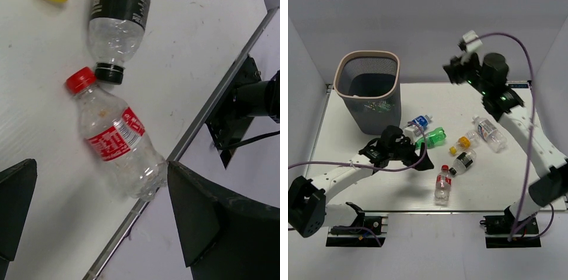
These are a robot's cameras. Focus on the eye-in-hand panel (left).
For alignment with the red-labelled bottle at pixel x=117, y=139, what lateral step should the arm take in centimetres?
1.3 cm to the right
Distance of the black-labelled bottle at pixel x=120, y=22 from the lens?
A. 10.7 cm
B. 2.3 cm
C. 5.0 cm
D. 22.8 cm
D
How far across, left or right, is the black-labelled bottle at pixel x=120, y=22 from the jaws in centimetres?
1.5 cm to the right
